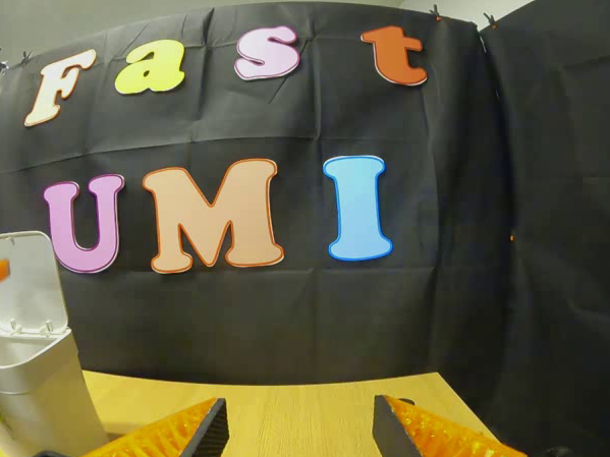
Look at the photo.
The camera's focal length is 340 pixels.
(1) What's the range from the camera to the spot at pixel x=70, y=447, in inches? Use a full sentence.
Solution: From the viewpoint of this photo, the spot at pixel x=70, y=447 is 11.6 in away.
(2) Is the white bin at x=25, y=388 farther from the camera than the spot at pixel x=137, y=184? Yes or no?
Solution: no
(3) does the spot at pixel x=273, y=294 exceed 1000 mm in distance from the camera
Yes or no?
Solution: no
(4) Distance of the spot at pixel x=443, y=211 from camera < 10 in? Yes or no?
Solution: no
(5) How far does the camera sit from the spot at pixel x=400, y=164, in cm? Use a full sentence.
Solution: The spot at pixel x=400, y=164 is at a depth of 81.6 cm.
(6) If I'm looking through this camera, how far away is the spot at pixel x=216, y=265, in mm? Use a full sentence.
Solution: The distance between the lens and the spot at pixel x=216, y=265 is 807 mm.
